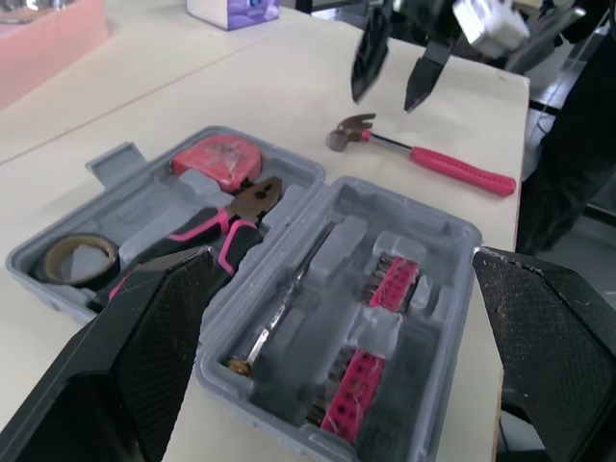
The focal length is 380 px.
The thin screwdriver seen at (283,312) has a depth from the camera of 219 mm.
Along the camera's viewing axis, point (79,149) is 317 mm out.
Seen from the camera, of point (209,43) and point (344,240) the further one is point (209,43).
